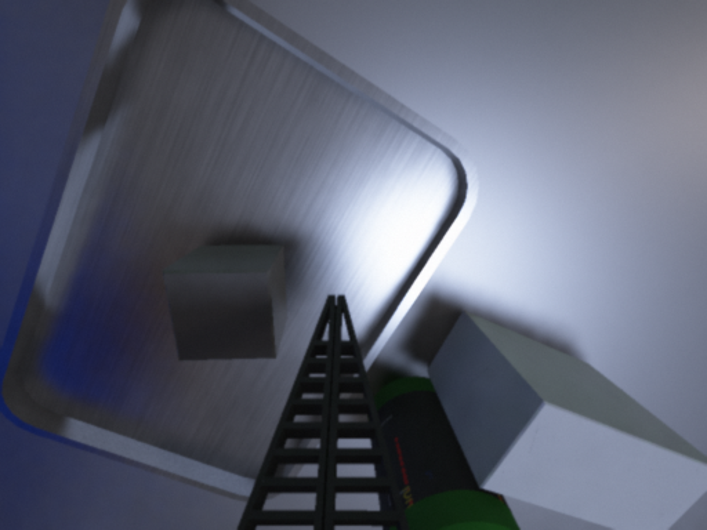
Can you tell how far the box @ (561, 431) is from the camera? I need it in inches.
Somewhere near 5.5in.

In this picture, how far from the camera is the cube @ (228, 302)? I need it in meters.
Depth: 0.151m.

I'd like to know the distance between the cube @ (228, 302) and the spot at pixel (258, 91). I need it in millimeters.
roughly 108mm

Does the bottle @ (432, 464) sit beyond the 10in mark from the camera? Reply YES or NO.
NO.

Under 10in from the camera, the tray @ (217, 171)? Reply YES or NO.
YES.

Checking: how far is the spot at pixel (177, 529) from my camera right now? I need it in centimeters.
Its depth is about 26.1cm.

